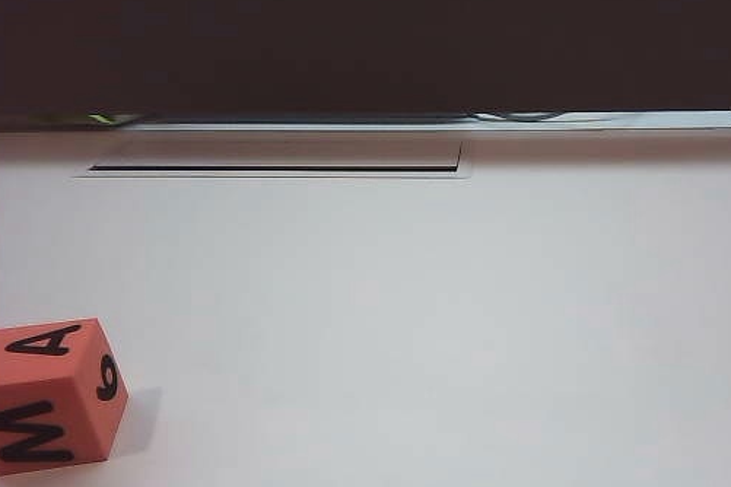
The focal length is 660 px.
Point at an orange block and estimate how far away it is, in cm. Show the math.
Pixel: (54, 395)
Endpoints: (43, 324), (60, 468)
Size in pixels = sqrt((60 - 43)**2 + (468 - 324)**2) = 145 px
Actual size ~ 6.8 cm
Depth = focal length * actual size / size in pixels = 660 * 6.8 / 145 = 31.0 cm
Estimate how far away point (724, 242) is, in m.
0.482
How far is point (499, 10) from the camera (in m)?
0.651
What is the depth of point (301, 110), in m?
0.728
